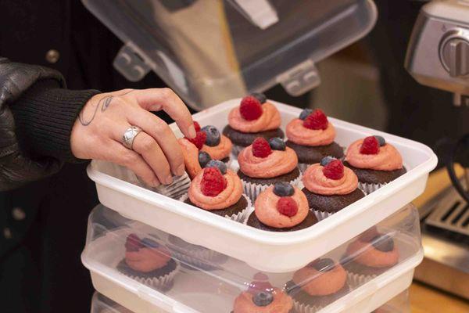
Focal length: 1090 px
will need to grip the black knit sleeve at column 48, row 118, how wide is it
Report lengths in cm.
Something like 8.0 cm.
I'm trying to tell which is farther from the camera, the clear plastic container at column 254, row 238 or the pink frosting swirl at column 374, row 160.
The pink frosting swirl is the more distant one.
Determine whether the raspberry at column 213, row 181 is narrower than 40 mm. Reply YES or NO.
YES
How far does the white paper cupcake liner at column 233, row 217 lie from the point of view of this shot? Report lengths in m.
1.111 m or so.
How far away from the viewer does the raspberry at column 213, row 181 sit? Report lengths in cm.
Looks like 109.5 cm.
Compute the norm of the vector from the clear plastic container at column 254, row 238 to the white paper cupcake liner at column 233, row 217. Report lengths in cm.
Around 12.1 cm, point to point.
